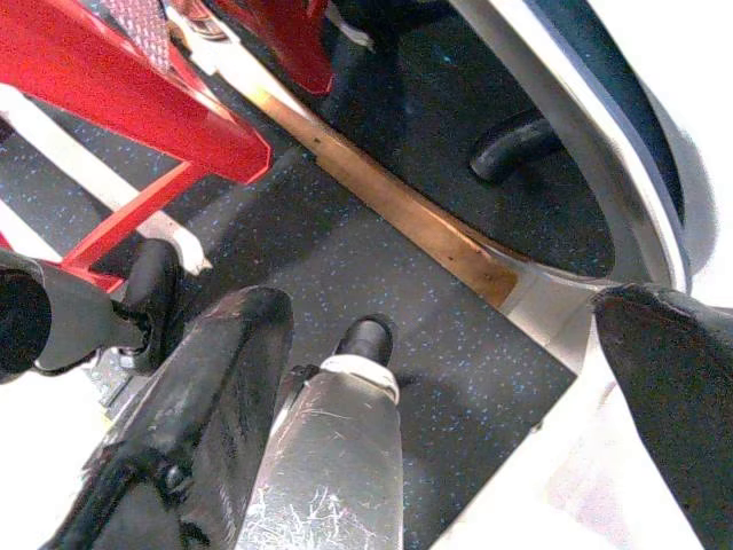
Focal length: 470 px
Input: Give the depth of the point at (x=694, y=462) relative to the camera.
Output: 74 mm
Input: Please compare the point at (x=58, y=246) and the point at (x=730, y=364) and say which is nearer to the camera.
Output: the point at (x=730, y=364)
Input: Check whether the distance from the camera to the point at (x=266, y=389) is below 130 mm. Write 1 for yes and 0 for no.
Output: 1
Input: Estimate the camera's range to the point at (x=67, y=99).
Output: 362 mm
